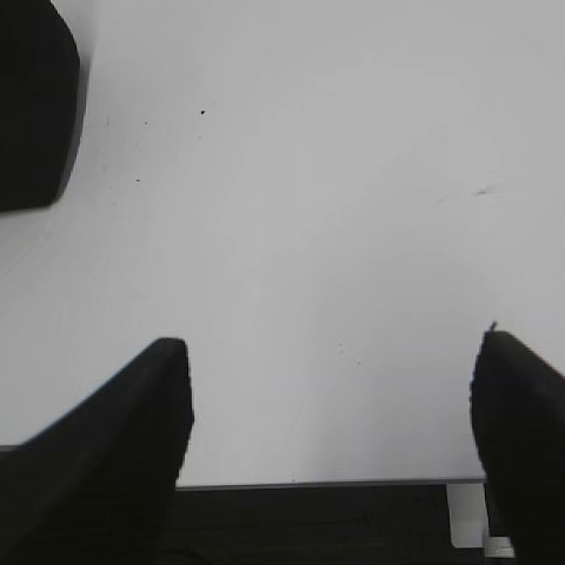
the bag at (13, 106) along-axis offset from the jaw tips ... 293 millimeters.
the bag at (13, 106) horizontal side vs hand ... Left.
